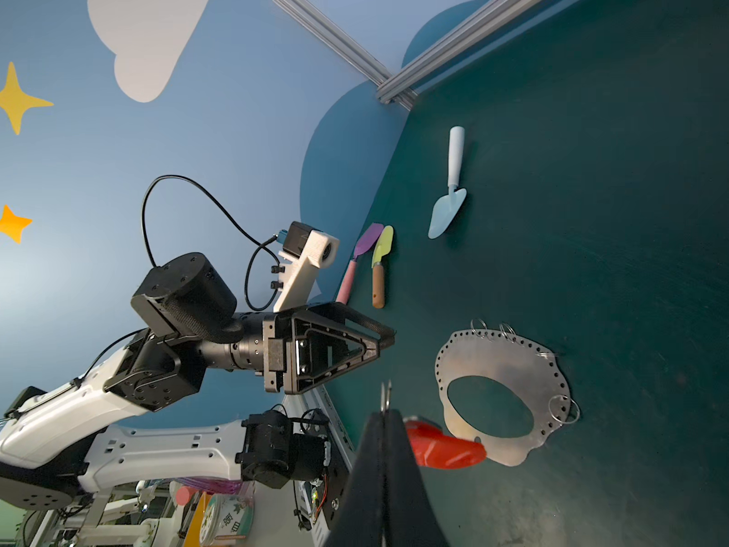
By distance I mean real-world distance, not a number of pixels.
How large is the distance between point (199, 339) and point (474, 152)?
46.6cm

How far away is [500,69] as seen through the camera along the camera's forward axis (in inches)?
20.14

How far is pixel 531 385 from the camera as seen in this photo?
0.982ft

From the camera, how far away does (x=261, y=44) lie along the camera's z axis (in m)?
0.684

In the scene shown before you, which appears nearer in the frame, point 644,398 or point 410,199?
point 644,398

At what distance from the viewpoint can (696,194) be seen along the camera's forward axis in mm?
229

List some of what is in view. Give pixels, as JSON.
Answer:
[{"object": "red tag", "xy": [444, 448]}]

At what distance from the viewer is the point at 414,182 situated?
2.110 ft

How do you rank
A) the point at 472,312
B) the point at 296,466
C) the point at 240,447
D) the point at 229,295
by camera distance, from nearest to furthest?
the point at 229,295, the point at 472,312, the point at 240,447, the point at 296,466

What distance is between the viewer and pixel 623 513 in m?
0.218

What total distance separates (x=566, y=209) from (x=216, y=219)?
0.686 m

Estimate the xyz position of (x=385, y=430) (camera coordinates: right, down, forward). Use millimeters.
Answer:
(6, 39, 84)

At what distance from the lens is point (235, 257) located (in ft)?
2.445

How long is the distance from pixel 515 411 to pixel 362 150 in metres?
0.692

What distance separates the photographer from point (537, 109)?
1.332 ft

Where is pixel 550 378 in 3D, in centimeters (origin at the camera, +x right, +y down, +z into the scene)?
(17.5, 9.1, 28.5)

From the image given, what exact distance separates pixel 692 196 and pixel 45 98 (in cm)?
95.1

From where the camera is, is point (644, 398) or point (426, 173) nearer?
point (644, 398)
